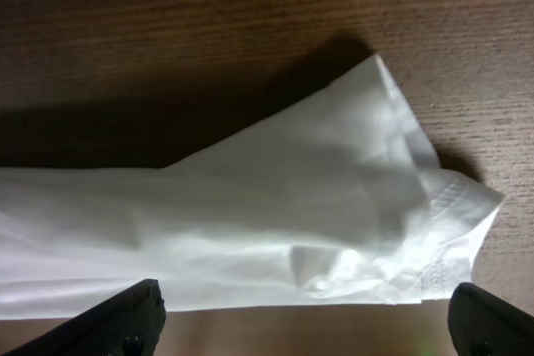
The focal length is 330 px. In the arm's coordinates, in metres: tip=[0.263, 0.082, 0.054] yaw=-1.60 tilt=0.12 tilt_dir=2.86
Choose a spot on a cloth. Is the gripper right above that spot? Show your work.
Cloth: pixel (314, 214)
Going straight down, the gripper lands at: (309, 210)
Error right in the picture: about 0.002 m
Error up in the picture: about -0.002 m
Picture right, in the arm's axes = (cos(yaw), sin(yaw)) = (cos(-1.60), sin(-1.60)) = (-0.029, -1.000)
Picture up, in the arm's axes = (-sin(yaw), cos(yaw)) = (1.000, -0.029)
Move = error right * picture right + error up * picture up = 0.002 * (-0.029, -1.000) + (-0.002) * (1.000, -0.029) = (-0.002, -0.002) m
Goal = tip + move = (0.263, 0.082) + (-0.002, -0.002) = (0.261, 0.080) m
Distance to move = sqrt((-0.002)^2 + (-0.002)^2) = 0.003 m
Lined up (within 0.02 m)? 0.003 < 0.02, so yes
